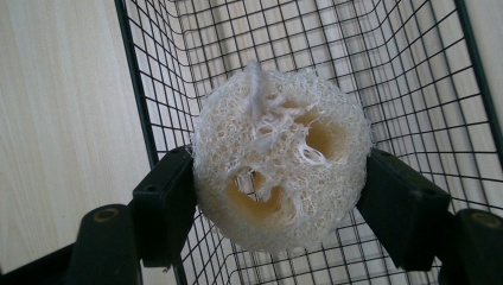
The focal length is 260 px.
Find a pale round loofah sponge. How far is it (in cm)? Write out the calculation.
Location: (281, 143)
Opposite edges: (264, 250), (292, 73)
Apparent size = sqrt((292 - 264)**2 + (250 - 73)**2) = 179 px
Real size ~ 5.1 cm
Depth = focal length * real size / apparent size = 260 * 5.1 / 179 = 7.4 cm
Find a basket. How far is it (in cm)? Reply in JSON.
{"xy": [390, 48], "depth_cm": 18.2}
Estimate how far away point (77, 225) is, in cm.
20.5
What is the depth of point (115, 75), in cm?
20.5
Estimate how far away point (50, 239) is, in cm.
20.7
